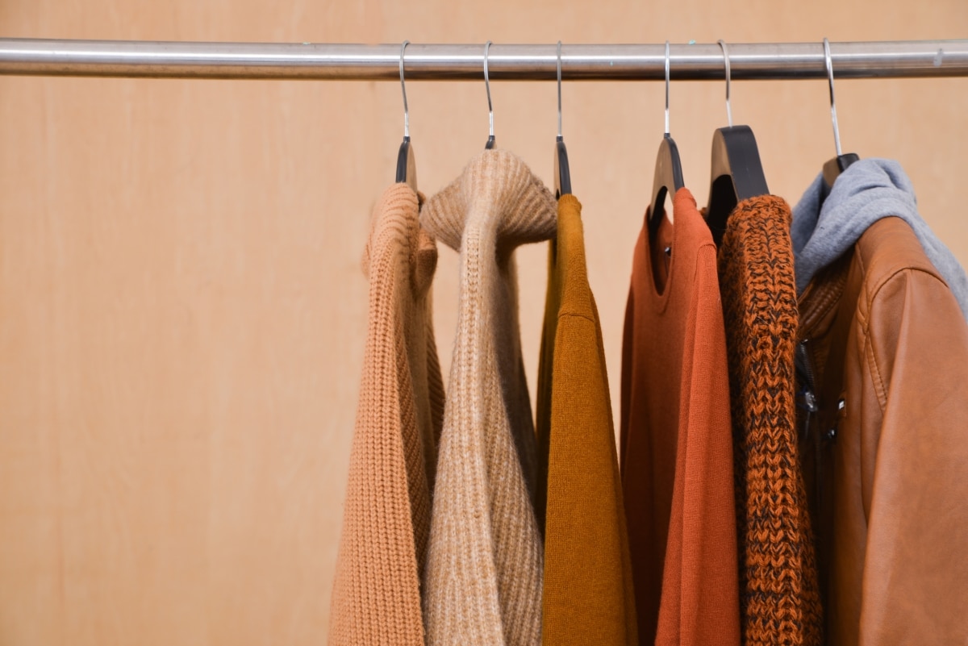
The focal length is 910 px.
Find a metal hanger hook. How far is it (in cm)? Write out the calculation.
Location: (832, 100)
Endpoints: (824, 38), (838, 156)
Apparent span = sqrt((838 - 824)^2 + (156 - 38)^2) = 119 px
True span: about 10.8 cm
Distance from the camera = focal length * true span / apparent span = 910 * 10.8 / 119 = 82.6 cm
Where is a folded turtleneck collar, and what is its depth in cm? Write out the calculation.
Location: (493, 203)
Endpoints: (421, 210), (553, 199)
Apparent span = sqrt((553 - 421)^2 + (210 - 199)^2) = 132 px
True span: about 11.1 cm
Distance from the camera = focal length * true span / apparent span = 910 * 11.1 / 132 = 76.5 cm
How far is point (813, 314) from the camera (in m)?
0.755
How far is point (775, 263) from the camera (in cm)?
64.6
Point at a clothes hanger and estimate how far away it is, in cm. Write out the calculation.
Location: (732, 166)
Endpoints: (717, 243), (725, 43)
Apparent span = sqrt((725 - 717)^2 + (243 - 43)^2) = 200 px
True span: about 17.0 cm
Distance from the camera = focal length * true span / apparent span = 910 * 17.0 / 200 = 77.3 cm
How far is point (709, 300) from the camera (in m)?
0.644
